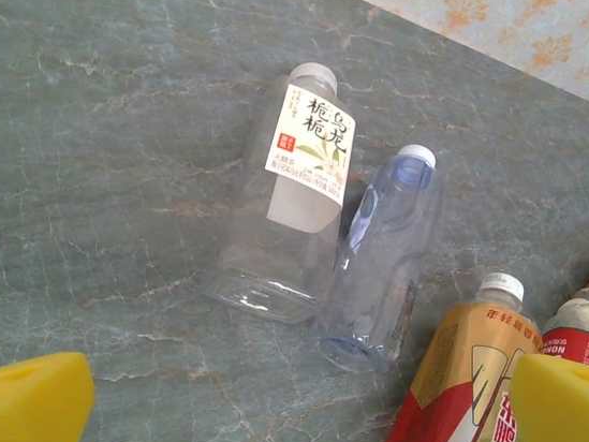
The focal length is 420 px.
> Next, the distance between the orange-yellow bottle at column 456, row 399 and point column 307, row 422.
About 87 mm.
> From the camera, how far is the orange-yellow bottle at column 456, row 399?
About 236 mm.
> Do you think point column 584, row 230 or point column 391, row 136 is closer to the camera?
Point column 391, row 136.
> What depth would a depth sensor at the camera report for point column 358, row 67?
About 417 mm.
